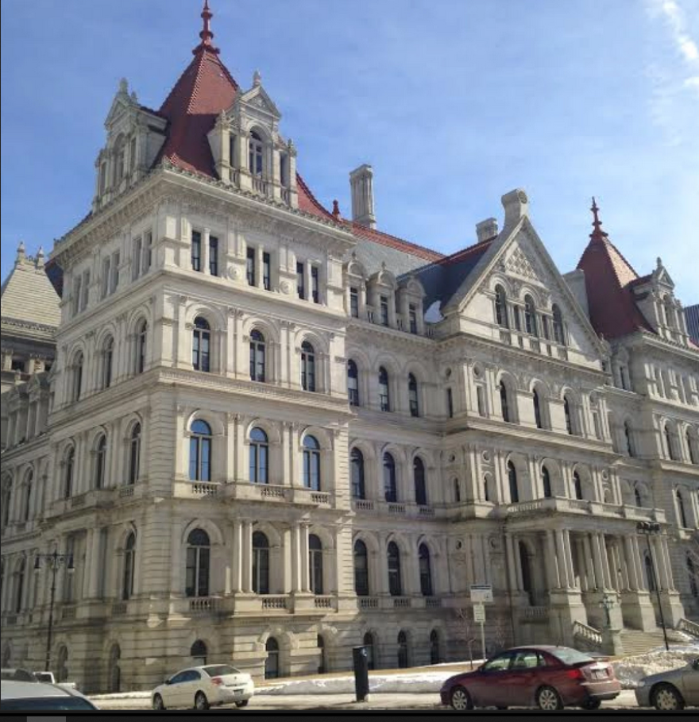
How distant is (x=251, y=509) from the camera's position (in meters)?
32.0

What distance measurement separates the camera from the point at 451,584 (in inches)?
1622

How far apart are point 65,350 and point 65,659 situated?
45.4 ft

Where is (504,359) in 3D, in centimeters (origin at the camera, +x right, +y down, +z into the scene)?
(835, -9, 4600)

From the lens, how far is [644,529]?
1540 inches

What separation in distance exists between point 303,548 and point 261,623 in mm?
3502

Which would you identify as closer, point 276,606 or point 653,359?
point 276,606

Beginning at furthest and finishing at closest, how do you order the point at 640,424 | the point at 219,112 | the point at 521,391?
the point at 640,424
the point at 521,391
the point at 219,112

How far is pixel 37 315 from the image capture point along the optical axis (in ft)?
175

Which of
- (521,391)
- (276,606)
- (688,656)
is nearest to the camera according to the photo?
(688,656)

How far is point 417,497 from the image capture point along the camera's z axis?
41.9m

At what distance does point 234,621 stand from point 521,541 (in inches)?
710

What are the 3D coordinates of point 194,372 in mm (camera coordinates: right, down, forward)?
(-5899, 422, 32500)

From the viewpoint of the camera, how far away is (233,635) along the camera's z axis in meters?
30.2

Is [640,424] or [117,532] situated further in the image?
[640,424]

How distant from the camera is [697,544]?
54.1m

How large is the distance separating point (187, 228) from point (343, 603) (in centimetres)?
1647

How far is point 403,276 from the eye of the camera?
47.2 metres

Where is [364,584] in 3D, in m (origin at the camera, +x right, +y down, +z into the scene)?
(0.69, 9.90, 37.94)

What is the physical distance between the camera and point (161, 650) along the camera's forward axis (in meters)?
28.9

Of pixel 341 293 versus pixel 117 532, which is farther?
pixel 341 293

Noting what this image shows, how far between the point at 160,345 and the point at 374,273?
1470cm

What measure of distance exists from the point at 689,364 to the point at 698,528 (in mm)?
12014
